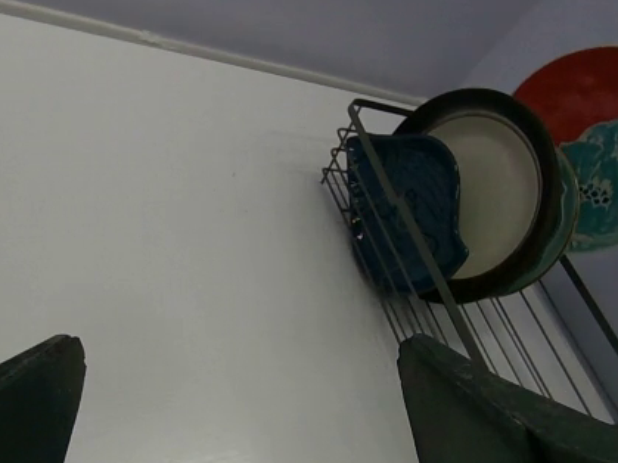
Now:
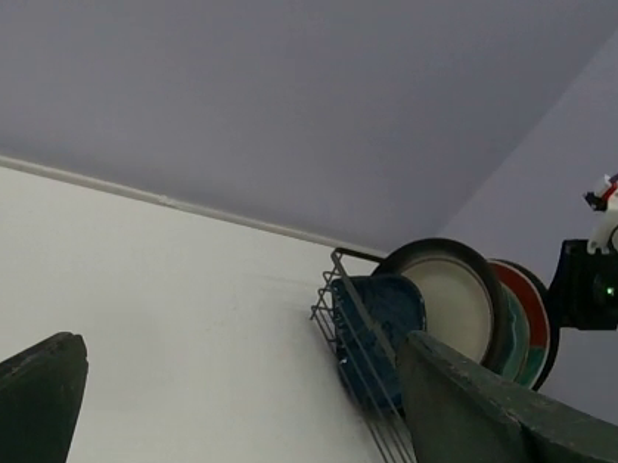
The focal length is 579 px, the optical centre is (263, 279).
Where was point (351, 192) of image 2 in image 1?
[372, 22]
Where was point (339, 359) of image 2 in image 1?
[354, 233]
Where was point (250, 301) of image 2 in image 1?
[250, 164]
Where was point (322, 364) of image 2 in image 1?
[333, 237]
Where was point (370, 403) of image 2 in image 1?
[388, 283]
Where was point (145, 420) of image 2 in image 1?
[129, 320]
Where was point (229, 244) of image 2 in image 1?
[225, 92]
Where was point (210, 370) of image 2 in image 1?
[204, 253]
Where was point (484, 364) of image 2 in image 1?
[524, 245]
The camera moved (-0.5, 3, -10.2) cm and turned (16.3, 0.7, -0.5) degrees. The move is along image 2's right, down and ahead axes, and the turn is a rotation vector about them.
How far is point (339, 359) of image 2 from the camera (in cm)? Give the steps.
In image 1: (354, 233)
Lens distortion: small
Corrected for the turn = (354, 233) rotated by (-16.3, -0.7, 0.5) degrees = (348, 400)
Parallax in y = 400 - 359 = 41 px
Pixels from centre = 400 - 279 = 121 px
Depth = (focal length * move down - pixels from centre * move ahead) / parallax = (579 * 3 - 121 * (-10.2)) / 41 = (1737 - (-1234.2)) / 41 = 2971.2 / 41 = 72.5 cm
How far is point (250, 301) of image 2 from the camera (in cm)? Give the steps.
In image 1: (250, 164)
Lens distortion: small
Corrected for the turn = (250, 164) rotated by (-16.3, -0.7, 0.5) degrees = (243, 330)
Parallax in y = 330 - 301 = 29 px
Pixels from centre = 330 - 279 = 51 px
Depth = (focal length * move down - pixels from centre * move ahead) / parallax = (579 * 3 - 51 * (-10.2)) / 29 = (1737 - (-520.2)) / 29 = 2257.2 / 29 = 77.8 cm
